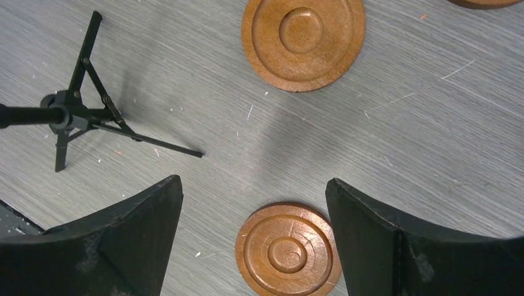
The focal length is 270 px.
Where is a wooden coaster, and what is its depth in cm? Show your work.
Location: (303, 34)
Endpoints: (243, 45), (361, 45)
Size in pixels = 361 - 243 = 118 px
Real size ≈ 10.5 cm
Depth = focal length · real size / size in pixels = 270 · 10.5 / 118 = 24.0 cm
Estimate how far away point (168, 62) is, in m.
0.277
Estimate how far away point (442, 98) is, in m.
0.231
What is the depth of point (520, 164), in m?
0.226
